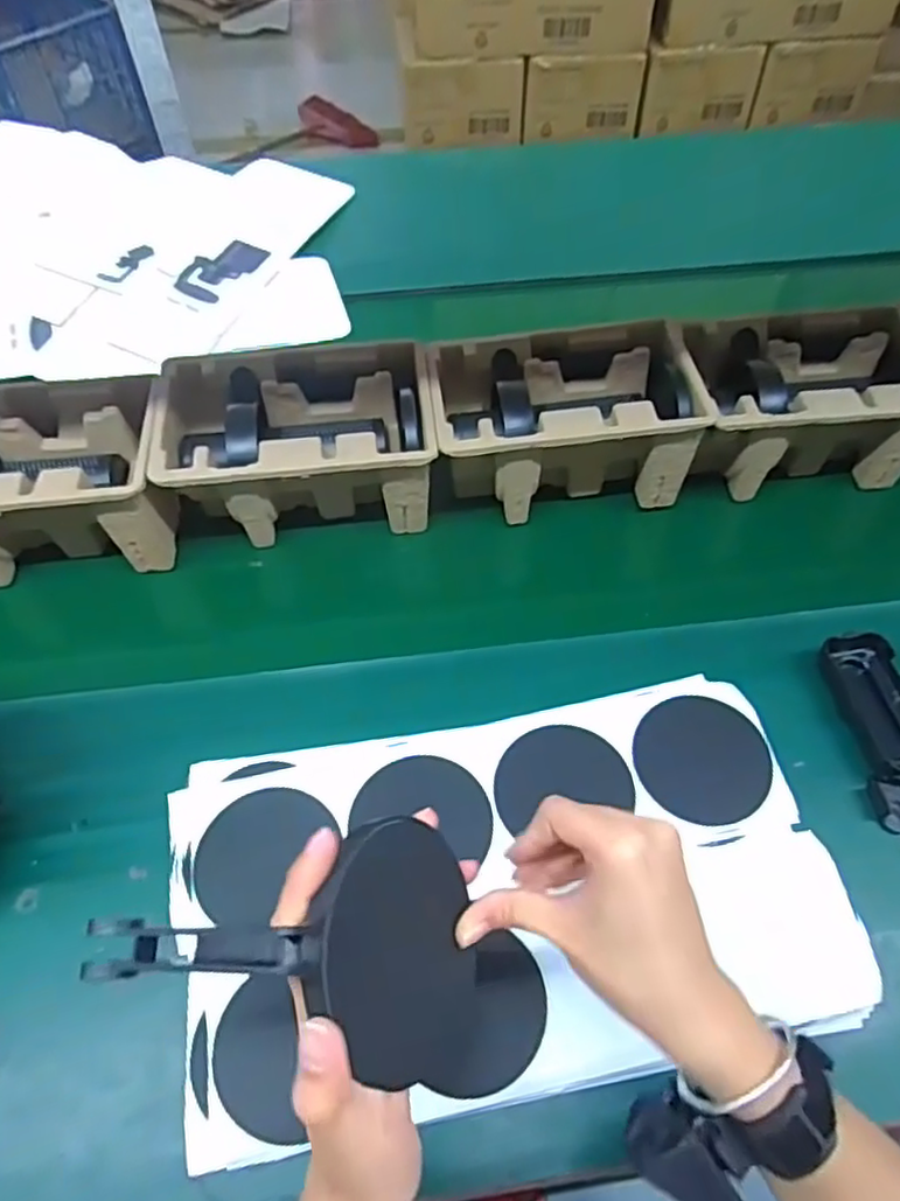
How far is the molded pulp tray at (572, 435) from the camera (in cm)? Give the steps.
Edges: (437, 421), (712, 421)
True size ≈ 24.6 cm
Size in pixels = 712 - 437 = 275 px
Focal length ≈ 730 px
Depth = focal length * true size / size in pixels = 730 * 24.6 / 275 = 65.3 cm
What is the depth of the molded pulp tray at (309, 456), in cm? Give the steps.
Edges: (149, 449), (437, 447)
True size ≈ 25.3 cm
Size in pixels = sqrt((437 - 149)^2 + (449 - 447)^2) = 288 px
Depth = focal length * true size / size in pixels = 730 * 25.3 / 288 = 64.1 cm
